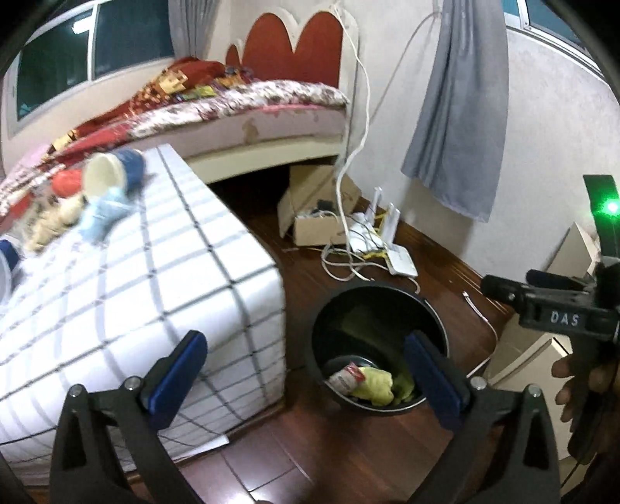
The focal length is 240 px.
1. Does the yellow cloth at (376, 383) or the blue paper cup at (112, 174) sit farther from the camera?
The yellow cloth sits farther back.
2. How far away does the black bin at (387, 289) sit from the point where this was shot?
I'd estimate 41.5 centimetres.
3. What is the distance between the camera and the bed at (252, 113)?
About 60.9 centimetres.
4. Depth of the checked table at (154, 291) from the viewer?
About 13.1 centimetres from the camera.
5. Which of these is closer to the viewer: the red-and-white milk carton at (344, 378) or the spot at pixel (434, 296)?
Closer: the red-and-white milk carton at (344, 378)
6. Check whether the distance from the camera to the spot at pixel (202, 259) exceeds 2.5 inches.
yes
